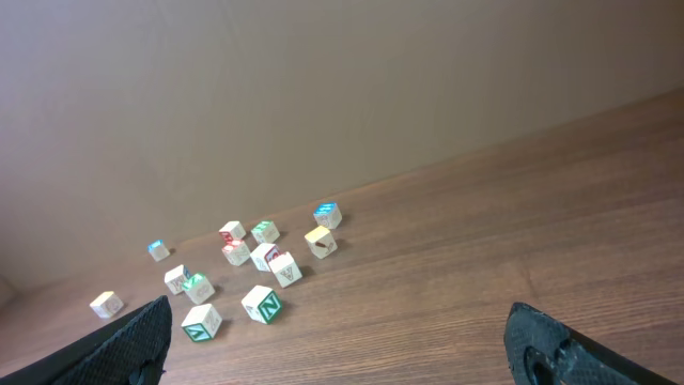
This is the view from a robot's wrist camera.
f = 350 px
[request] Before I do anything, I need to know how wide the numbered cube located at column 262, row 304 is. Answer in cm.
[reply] 4.1 centimeters.
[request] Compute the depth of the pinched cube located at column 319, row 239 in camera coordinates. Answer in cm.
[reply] 47.1 centimeters.
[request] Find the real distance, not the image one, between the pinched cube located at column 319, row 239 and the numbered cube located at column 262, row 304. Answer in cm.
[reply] 11.4 centimeters.
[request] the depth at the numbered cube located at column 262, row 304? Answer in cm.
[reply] 40.2 centimeters.
